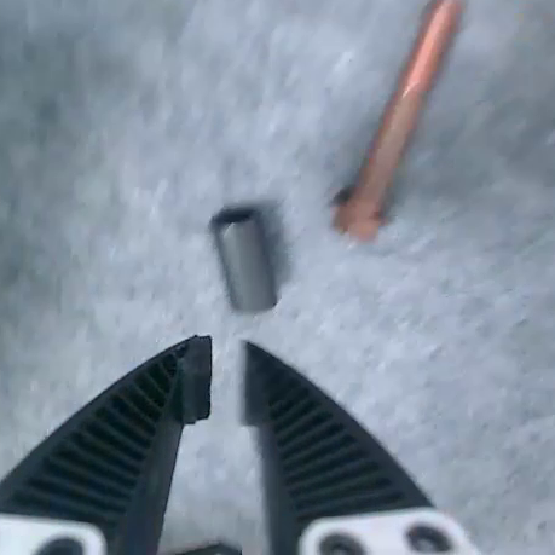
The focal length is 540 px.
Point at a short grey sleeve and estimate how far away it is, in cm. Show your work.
Position in the image: (246, 256)
Edge pixels: (222, 264), (271, 255)
Apparent size = √((271 - 222)² + (264 - 255)²) = 50 px
Physical size ≈ 1.6 cm
Distance = focal length × physical size / apparent size = 540 × 1.6 / 50 = 17.3 cm
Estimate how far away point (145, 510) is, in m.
0.089
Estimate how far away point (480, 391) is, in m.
0.219
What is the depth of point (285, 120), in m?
0.172
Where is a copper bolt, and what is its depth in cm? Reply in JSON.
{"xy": [397, 117], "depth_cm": 16.4}
